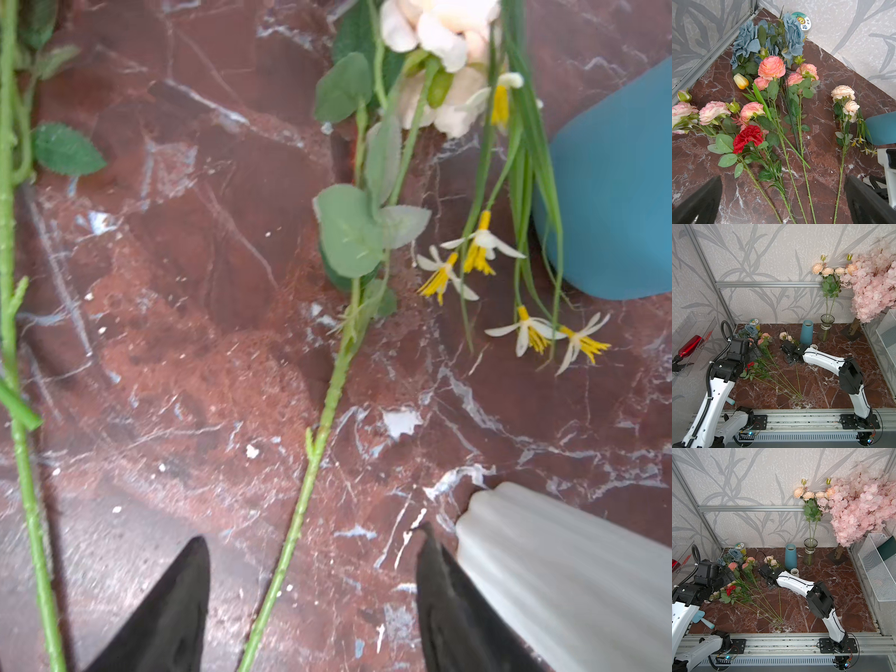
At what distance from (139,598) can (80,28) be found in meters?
0.250

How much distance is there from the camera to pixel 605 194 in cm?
18.0

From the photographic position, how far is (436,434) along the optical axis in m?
0.207

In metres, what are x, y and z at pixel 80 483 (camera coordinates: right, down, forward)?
(-0.116, 0.062, 0.163)

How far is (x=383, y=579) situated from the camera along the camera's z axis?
196mm

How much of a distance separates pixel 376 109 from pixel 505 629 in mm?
199

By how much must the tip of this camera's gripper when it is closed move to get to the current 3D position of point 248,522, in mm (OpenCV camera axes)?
(-37, 34, 86)

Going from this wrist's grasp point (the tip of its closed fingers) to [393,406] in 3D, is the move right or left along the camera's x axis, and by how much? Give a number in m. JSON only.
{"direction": "right", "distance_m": 0.036}

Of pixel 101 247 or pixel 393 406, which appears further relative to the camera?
pixel 393 406

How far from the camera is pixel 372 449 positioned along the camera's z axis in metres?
0.198

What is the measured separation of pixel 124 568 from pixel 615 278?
10.61 inches

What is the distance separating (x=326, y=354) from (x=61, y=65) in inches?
6.93

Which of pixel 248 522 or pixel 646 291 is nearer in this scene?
pixel 248 522

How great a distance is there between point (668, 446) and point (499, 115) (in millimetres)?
212

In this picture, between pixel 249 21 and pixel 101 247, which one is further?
pixel 249 21

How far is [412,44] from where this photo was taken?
0.174 metres

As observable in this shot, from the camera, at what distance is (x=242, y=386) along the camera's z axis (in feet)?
0.600

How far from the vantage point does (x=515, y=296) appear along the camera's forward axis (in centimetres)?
20.0

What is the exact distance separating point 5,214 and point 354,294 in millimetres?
152

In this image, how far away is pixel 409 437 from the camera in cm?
20.3

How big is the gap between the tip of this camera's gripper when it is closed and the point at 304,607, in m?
0.118

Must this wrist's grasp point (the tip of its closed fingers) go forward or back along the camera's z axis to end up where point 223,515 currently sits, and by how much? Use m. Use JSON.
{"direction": "forward", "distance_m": 0.083}

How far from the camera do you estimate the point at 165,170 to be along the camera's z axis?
0.587ft

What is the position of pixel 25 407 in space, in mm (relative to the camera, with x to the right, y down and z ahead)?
(-123, 27, 141)

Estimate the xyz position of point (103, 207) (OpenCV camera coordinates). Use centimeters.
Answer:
(-11.0, -5.7, 17.1)
